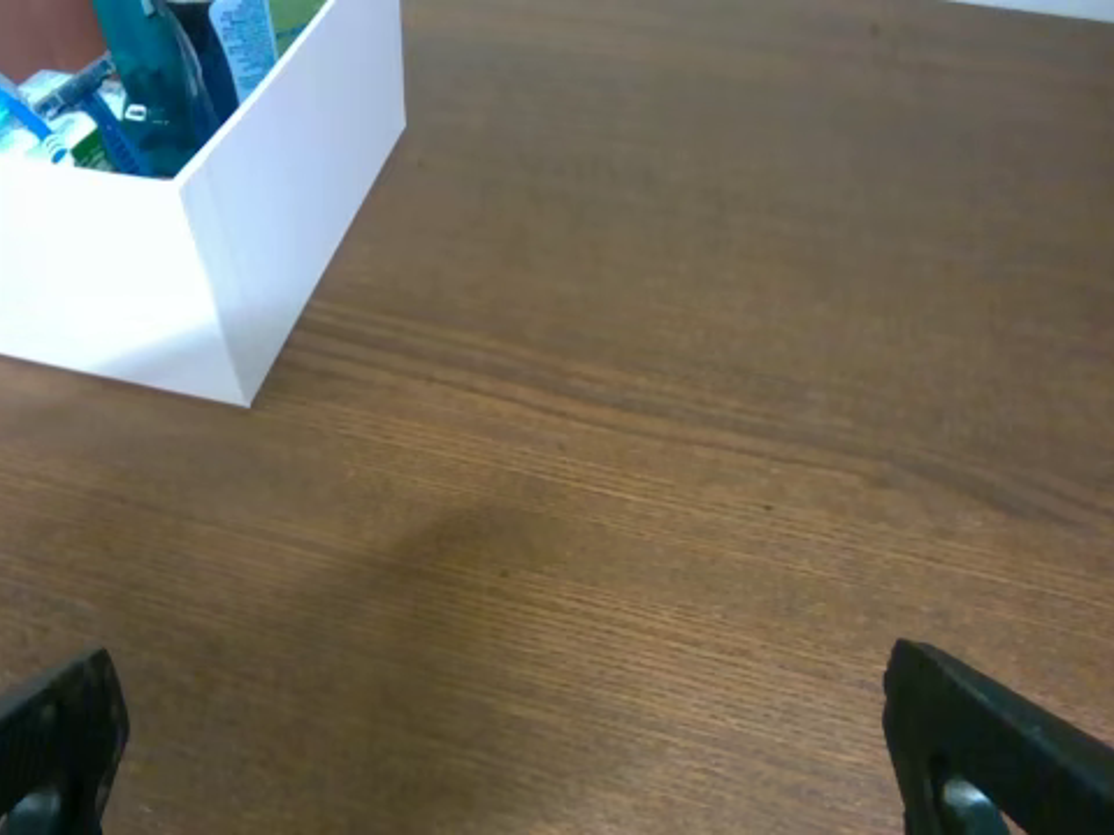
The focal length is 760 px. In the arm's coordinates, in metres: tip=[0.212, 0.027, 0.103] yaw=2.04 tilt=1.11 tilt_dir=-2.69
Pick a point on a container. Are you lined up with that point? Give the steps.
Container: pixel (54, 233)
Where the gripper would land if it went straight down: below the picture
Error right in the picture ≈ -0.122 m
Error up in the picture ≈ 0.142 m
Picture right, in the arm's axes = (cos(yaw), sin(yaw)) = (cos(2.04), sin(2.04)) = (-0.452, 0.892)
Picture up, in the arm's axes = (-sin(yaw), cos(yaw)) = (-0.892, -0.452)
Move = error right × picture right + error up × picture up = -0.122 × (-0.452, 0.892) + 0.142 × (-0.892, -0.452) = (-0.072, -0.173) m
Target = tip + move = (0.212, 0.027) + (-0.072, -0.173) = (0.140, -0.146) m
Length of the move = √((-0.072)² + (-0.173)²) = 0.187 m
Lined up (within 0.02 m)? 0.187 ≥ 0.02, so no
